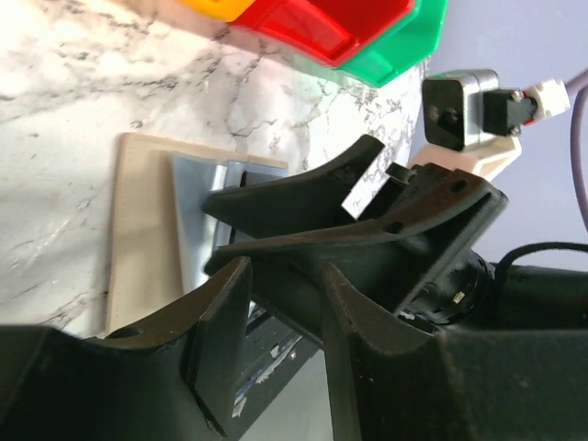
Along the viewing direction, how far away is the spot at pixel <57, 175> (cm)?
14.3 cm

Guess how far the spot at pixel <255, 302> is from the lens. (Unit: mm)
158 mm

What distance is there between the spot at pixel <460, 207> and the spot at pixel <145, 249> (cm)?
15.7 cm

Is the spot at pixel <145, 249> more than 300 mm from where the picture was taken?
no

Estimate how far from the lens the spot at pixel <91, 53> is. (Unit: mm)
142 mm

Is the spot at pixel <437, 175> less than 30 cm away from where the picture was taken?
yes

